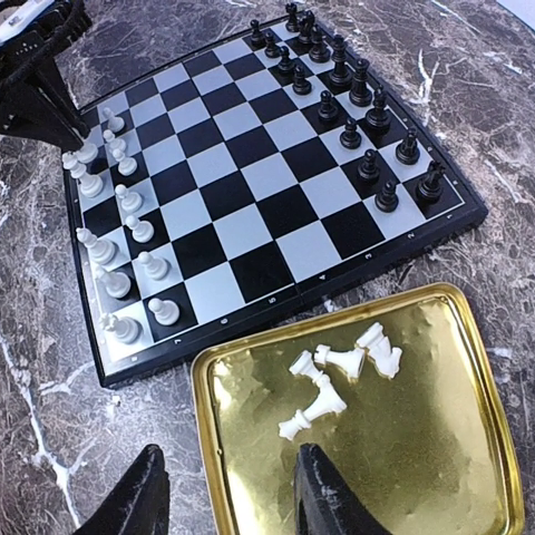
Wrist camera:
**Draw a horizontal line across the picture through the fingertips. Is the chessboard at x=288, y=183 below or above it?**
above

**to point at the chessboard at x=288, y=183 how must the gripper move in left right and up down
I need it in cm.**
4cm to the right, 3cm up

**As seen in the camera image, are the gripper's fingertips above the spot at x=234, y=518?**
yes

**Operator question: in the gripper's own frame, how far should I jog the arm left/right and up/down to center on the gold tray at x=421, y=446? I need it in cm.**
11cm to the right, 9cm down

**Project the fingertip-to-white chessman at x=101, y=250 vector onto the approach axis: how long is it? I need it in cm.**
18cm

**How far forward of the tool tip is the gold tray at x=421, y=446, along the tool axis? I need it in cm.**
6cm

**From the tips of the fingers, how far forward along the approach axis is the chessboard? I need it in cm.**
19cm

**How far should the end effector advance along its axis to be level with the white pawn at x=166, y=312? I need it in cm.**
14cm

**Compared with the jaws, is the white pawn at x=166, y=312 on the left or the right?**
left

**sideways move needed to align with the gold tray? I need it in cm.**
11cm to the right

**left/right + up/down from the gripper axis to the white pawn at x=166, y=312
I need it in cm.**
4cm to the left, 4cm down

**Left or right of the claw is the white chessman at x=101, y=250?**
left

